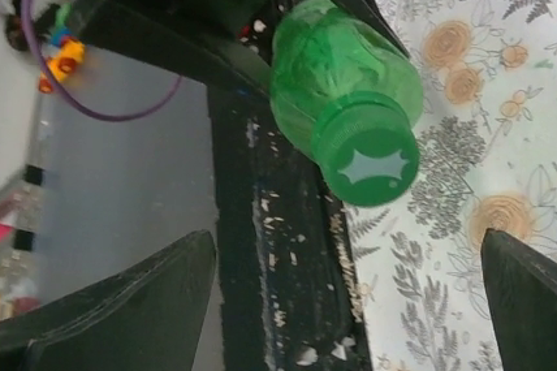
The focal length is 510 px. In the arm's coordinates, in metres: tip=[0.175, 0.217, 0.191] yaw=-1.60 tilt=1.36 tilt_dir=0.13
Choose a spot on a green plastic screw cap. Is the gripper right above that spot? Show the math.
Green plastic screw cap: at (366, 150)
Spot straight below the gripper: (540, 320)
Error right in the picture ≈ 0.011 m (measured in the arm's xy plane; from this camera angle, the point appears left of the landing spot)
Error up in the picture ≈ 0.022 m
Picture right, in the arm's axes = (cos(yaw), sin(yaw)) = (cos(-1.60), sin(-1.60)) = (-0.029, -1.000)
Picture up, in the arm's axes = (-sin(yaw), cos(yaw)) = (1.000, -0.029)
Move = error right × picture right + error up × picture up = 0.011 × (-0.029, -1.000) + 0.022 × (1.000, -0.029) = (0.022, -0.012) m
Target = tip + move = (0.175, 0.217) + (0.022, -0.012) = (0.197, 0.205) m
Distance to move = √(0.022² + (-0.012)²) = 0.025 m
Lined up (within 0.02 m)? 0.025 ≥ 0.02, so no
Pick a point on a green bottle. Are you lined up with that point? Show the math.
Green bottle: at (345, 90)
Spot straight below the gripper: (540, 320)
Error right in the picture ≈ -0.002 m
Error up in the picture ≈ 0.053 m
Picture right, in the arm's axes = (cos(yaw), sin(yaw)) = (cos(-1.60), sin(-1.60)) = (-0.029, -1.000)
Picture up, in the arm's axes = (-sin(yaw), cos(yaw)) = (1.000, -0.029)
Move = error right × picture right + error up × picture up = -0.002 × (-0.029, -1.000) + 0.053 × (1.000, -0.029) = (0.053, 0.000) m
Target = tip + move = (0.175, 0.217) + (0.053, 0.000) = (0.228, 0.217) m
Distance to move = √(0.053² + 0.000²) = 0.053 m
Lined up (within 0.02 m)? 0.053 ≥ 0.02, so no
